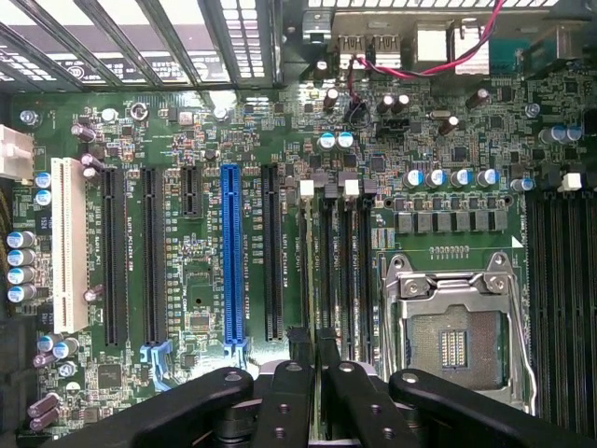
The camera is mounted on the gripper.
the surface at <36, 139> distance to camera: 19 cm
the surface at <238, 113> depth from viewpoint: 20 cm
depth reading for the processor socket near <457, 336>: 20 cm
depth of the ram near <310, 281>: 19 cm
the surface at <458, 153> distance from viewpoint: 20 cm
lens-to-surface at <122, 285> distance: 19 cm
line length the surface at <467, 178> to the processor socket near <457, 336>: 8 cm
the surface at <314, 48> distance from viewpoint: 18 cm
